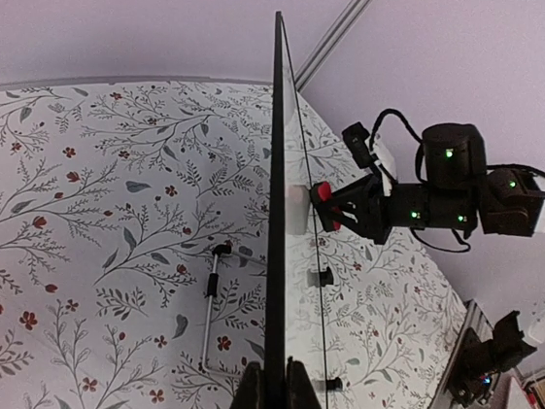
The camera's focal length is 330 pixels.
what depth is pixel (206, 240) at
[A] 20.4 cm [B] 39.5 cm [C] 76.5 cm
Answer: B
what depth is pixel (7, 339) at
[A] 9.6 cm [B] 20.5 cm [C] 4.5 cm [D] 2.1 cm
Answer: B
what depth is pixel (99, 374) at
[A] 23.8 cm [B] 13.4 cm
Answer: A
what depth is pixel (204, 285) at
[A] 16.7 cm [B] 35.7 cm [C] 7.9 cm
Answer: B
